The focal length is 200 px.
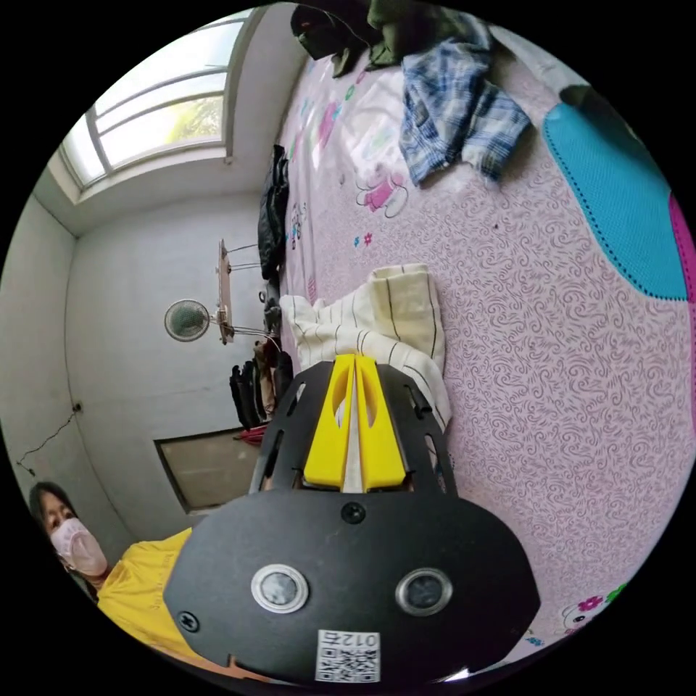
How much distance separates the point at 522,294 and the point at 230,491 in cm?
261.5

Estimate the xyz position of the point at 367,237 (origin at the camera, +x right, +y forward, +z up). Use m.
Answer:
(0.021, 0.227, 0.147)

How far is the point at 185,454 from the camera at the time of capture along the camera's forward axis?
4.961 ft

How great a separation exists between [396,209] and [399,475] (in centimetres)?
22.2

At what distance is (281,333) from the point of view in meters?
1.127

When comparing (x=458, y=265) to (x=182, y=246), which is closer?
(x=458, y=265)

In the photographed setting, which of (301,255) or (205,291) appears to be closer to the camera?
(301,255)

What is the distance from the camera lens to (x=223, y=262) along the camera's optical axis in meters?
1.150

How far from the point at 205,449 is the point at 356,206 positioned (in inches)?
90.63

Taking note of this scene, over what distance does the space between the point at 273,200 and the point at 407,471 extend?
3.297 ft

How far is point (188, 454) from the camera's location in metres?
1.528

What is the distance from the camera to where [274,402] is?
1353 millimetres

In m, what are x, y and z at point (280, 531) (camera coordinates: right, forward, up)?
(-0.018, 0.038, -0.044)

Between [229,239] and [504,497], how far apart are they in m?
2.391

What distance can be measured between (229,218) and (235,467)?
2.591m

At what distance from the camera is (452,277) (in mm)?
137

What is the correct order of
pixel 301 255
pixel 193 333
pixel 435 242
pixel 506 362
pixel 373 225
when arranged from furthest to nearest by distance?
pixel 193 333
pixel 301 255
pixel 373 225
pixel 435 242
pixel 506 362

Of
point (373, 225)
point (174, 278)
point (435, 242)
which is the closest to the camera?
point (435, 242)

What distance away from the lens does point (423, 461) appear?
0.062 m

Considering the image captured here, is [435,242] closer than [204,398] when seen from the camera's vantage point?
Yes

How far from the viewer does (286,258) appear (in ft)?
2.508

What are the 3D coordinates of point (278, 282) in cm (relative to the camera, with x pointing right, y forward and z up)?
(-40.2, 106.6, 41.7)

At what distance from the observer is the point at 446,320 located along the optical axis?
14.9 centimetres
